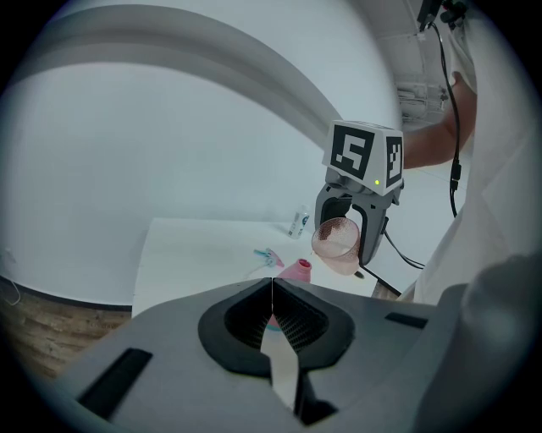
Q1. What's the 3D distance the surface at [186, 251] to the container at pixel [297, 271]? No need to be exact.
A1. 313 millimeters

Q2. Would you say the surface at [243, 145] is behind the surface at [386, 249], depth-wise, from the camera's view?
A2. no

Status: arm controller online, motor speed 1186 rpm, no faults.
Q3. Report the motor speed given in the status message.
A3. 1186 rpm

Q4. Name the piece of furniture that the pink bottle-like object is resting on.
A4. a white table

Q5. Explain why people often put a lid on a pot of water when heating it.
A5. A lid traps heat and steam, so the water boils faster and uses less energy.

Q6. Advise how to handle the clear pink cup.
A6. Grip it gently but securely by its sides so it doesn't slip or crack.

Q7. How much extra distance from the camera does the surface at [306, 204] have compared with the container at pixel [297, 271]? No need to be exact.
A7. 763 millimeters

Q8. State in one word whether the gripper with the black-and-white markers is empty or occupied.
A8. occupied

